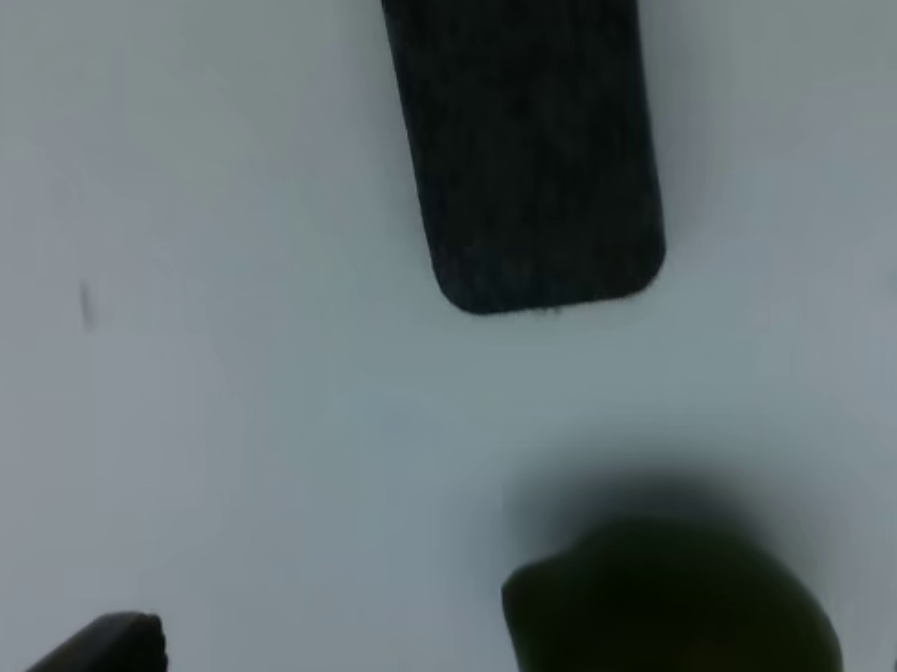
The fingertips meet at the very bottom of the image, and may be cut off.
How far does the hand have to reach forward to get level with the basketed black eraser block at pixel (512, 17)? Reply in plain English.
13.7 cm in the pointing direction.
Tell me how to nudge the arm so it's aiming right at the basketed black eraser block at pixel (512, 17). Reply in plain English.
Jog 0.3 cm to the left and 5.3 cm up.
